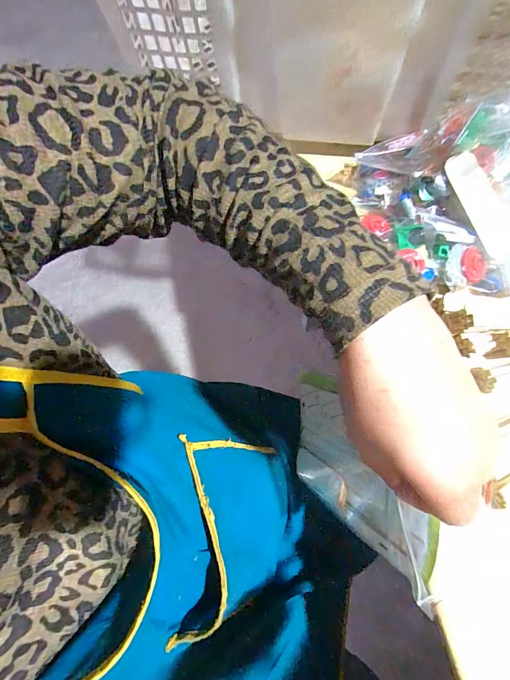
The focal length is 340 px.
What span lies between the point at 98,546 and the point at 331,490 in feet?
0.732

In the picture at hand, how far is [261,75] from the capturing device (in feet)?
1.202

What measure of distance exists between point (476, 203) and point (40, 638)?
45.9 centimetres

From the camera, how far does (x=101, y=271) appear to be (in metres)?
1.315

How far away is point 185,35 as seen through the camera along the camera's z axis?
331mm

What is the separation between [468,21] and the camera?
0.285 meters

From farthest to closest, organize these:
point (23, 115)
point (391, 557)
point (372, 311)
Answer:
1. point (391, 557)
2. point (23, 115)
3. point (372, 311)

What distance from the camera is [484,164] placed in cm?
31.3

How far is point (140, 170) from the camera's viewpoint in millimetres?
210

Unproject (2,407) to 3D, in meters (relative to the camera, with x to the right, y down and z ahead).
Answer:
(-0.131, 0.036, 0.183)

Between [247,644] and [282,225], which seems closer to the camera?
[282,225]

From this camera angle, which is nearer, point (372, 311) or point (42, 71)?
point (372, 311)

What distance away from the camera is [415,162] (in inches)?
13.09

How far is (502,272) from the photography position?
0.307 metres

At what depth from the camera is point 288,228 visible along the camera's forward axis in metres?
0.178

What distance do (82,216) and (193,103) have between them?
0.094 metres

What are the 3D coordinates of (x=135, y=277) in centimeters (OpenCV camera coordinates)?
(-45.2, -23.6, 132.0)

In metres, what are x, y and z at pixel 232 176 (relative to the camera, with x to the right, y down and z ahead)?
(-0.012, -0.092, 0.193)

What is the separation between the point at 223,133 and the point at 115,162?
6.5 cm

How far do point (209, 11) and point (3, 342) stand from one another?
32.8cm

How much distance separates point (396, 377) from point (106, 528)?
8.28 inches

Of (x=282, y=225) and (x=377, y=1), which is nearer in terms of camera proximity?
(x=282, y=225)

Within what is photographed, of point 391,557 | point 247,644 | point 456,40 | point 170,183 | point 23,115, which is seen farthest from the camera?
point 247,644
